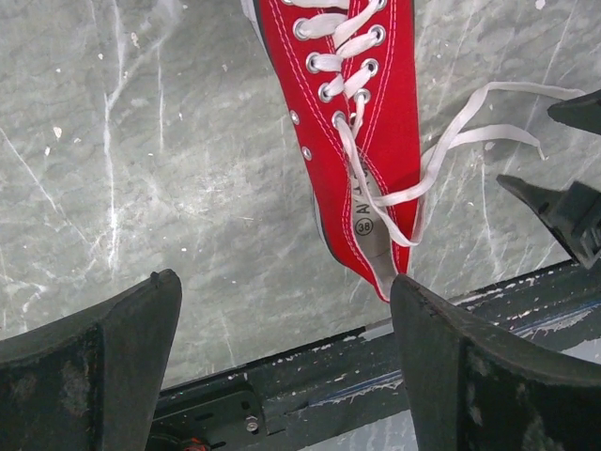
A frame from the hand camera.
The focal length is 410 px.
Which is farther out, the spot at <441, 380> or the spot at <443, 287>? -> The spot at <443, 287>
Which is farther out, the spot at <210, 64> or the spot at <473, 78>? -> The spot at <473, 78>
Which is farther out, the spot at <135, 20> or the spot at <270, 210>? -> The spot at <270, 210>
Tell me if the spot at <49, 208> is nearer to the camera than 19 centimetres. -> No
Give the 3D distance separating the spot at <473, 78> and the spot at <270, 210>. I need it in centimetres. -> 16.5 centimetres
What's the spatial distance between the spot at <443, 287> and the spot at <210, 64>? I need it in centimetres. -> 25.8 centimetres
